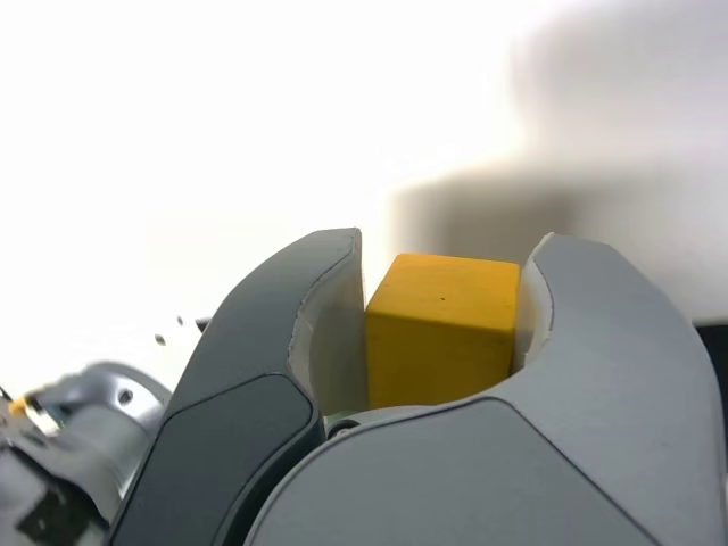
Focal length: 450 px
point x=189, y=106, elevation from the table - 0.0 cm
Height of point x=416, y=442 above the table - 15.2 cm
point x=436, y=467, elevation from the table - 15.6 cm
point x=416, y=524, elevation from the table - 16.3 cm
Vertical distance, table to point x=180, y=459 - 16.0 cm
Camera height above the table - 19.1 cm
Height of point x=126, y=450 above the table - 4.1 cm
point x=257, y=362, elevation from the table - 14.1 cm
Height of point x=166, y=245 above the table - 0.0 cm
